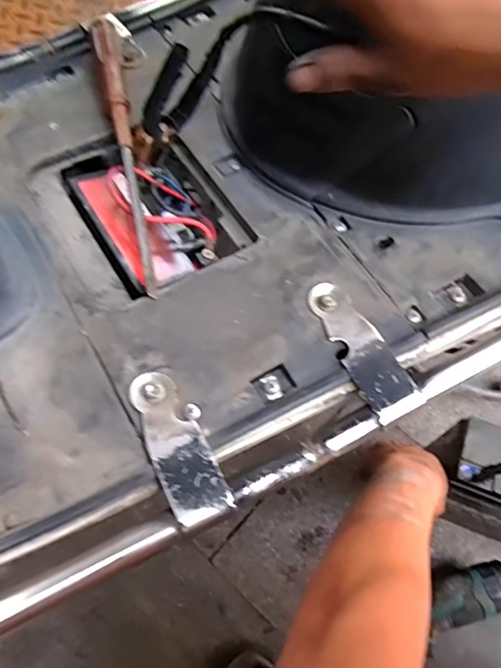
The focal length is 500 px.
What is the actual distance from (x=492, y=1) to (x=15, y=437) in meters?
0.345

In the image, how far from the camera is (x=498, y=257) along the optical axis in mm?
400

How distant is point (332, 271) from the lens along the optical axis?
1.289ft

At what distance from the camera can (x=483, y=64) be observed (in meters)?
0.234

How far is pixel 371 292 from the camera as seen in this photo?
387 mm

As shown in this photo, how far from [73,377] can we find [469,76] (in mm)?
291

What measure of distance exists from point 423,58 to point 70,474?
0.304m

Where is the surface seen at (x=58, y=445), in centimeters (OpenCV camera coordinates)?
(-12.3, 7.1, 32.0)

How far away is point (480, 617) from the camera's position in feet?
1.793

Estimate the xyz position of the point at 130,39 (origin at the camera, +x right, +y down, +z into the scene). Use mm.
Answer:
(-122, -300, 510)

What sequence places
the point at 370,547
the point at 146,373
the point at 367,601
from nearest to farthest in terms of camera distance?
the point at 367,601 < the point at 370,547 < the point at 146,373

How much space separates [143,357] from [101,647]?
418 mm

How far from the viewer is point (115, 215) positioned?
430mm

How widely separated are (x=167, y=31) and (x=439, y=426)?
597mm

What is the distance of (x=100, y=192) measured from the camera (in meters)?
0.441

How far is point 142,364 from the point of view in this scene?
13.75 inches

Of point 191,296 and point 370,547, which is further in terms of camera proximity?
point 191,296

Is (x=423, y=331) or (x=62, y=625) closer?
(x=423, y=331)

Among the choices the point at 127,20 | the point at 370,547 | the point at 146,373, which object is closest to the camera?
the point at 370,547

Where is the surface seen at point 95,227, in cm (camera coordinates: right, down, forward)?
(-13.1, -9.0, 42.3)

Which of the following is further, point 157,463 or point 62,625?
point 62,625

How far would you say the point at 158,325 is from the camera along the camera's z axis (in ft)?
1.192

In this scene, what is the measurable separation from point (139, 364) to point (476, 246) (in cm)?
27.9
